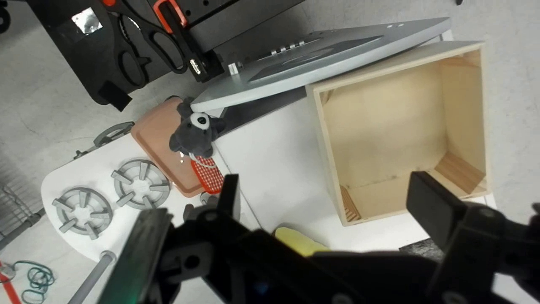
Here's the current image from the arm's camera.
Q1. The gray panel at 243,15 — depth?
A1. 398 mm

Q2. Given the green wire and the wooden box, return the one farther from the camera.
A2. The green wire

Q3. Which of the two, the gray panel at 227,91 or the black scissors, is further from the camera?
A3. The black scissors

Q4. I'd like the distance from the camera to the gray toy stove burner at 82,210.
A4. 781 mm

